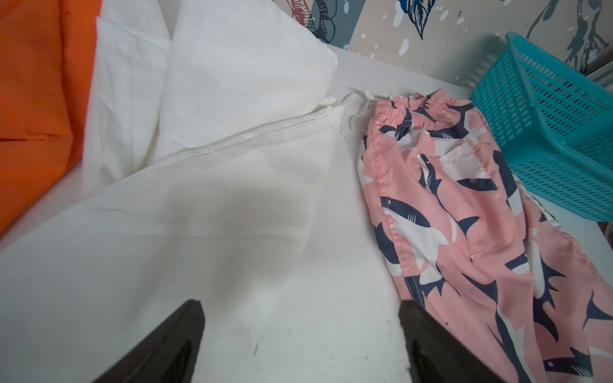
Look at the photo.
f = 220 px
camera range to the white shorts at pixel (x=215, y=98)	21.7 cm
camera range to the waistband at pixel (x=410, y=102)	34.1 cm
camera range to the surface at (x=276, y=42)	26.8 cm
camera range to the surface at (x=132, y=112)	19.2 cm
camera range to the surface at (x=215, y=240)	20.5 cm
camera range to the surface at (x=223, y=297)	19.1 cm
